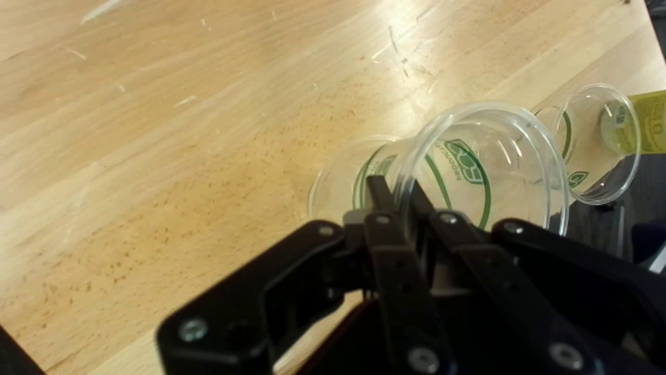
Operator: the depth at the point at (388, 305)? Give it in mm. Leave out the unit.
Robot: 80
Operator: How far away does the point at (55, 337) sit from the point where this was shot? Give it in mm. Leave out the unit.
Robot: 277
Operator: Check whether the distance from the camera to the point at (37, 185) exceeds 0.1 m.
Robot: yes
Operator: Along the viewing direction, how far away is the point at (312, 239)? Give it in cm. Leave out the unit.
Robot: 11.4
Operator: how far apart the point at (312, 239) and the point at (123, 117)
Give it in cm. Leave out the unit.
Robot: 23.8
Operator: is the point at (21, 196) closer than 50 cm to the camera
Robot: yes
